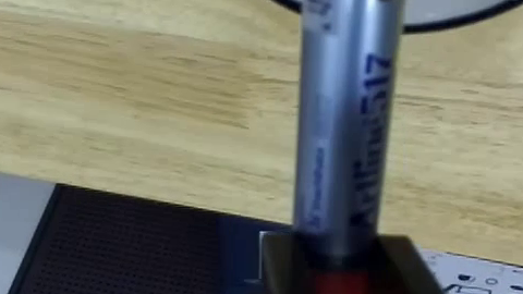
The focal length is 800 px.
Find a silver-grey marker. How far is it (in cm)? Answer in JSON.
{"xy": [351, 92], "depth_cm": 14.3}
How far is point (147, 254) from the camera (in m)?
1.03
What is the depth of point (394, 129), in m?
0.35
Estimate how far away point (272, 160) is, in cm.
38.7
